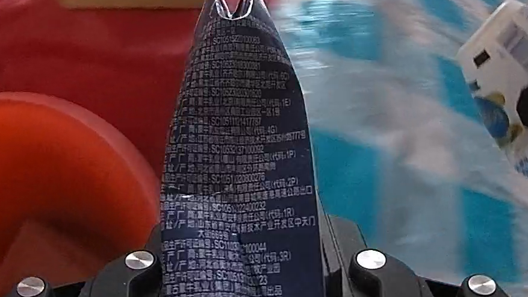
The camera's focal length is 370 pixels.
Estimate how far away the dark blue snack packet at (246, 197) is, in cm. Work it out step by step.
Actual size ≈ 3.3 cm
Edges: (161, 200), (315, 196)
Size in the image = √((315 - 161)² + (200 - 196)²) = 154 px
Depth = focal length × actual size / size in the image = 370 × 3.3 / 154 = 7.9 cm
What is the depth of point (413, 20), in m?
0.270
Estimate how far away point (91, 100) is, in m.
0.295
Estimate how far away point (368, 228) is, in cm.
14.4
